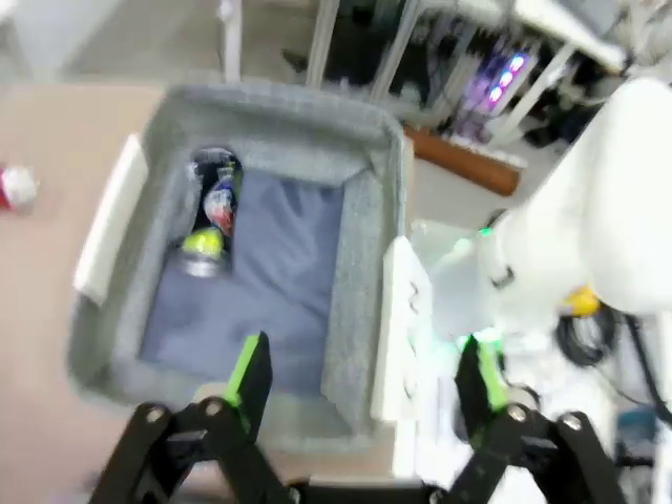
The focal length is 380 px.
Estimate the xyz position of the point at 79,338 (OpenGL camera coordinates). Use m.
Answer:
(-0.179, -0.045, -0.211)

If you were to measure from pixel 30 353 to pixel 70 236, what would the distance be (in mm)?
141

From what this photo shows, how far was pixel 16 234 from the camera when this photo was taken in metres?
0.34

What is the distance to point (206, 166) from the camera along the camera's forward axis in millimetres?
343

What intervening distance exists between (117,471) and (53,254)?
39.2 centimetres

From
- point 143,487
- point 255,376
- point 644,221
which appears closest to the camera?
point 143,487

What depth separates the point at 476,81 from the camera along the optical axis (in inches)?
53.69

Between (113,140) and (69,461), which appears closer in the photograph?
(69,461)

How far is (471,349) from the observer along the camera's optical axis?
13.0cm

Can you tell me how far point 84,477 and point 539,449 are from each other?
0.36 meters

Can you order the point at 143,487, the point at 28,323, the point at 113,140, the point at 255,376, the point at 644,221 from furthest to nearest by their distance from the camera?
the point at 113,140
the point at 28,323
the point at 644,221
the point at 255,376
the point at 143,487

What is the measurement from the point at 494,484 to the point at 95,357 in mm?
264

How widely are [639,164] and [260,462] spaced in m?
0.28

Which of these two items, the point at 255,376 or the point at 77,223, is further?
the point at 77,223

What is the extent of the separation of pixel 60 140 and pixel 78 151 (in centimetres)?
5.3

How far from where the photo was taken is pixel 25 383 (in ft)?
0.89

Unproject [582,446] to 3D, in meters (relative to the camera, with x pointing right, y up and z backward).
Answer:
(0.062, -0.045, -0.077)

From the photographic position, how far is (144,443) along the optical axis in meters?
0.08

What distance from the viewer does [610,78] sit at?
49.72 inches

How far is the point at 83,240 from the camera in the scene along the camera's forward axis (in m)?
0.36

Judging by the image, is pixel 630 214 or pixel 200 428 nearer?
pixel 200 428

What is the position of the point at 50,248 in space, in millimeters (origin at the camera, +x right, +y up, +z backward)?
(-334, 27, -342)

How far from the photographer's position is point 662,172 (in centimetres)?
18.8
